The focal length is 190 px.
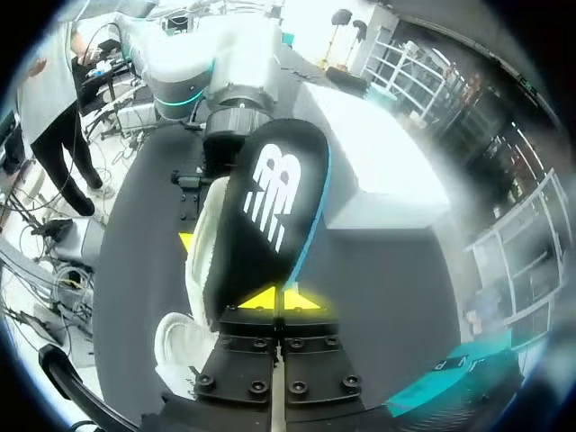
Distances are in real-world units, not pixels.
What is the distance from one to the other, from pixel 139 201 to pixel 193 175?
15.1 cm

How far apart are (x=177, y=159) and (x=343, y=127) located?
0.313 meters

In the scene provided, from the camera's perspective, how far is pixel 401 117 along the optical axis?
88.15 inches

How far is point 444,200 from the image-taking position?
0.292 meters

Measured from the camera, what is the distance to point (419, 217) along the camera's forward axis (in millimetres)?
329

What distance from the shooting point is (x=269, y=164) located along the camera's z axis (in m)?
0.101

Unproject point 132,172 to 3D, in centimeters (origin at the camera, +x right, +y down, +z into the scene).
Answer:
(-28.8, -8.6, 27.6)

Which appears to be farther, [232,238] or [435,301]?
[435,301]

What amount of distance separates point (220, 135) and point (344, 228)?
243mm

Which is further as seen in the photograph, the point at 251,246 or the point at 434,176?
the point at 434,176

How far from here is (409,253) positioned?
31.8 centimetres

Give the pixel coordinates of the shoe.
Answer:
(202, 261)

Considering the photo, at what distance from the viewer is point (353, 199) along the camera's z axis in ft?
0.779

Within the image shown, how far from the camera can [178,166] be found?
12.02 inches

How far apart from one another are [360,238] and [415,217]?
147mm

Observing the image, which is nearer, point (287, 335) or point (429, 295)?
point (287, 335)

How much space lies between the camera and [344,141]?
0.268 meters

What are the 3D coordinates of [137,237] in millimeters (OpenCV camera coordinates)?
(-215, 30, 221)

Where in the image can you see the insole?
(274, 207)
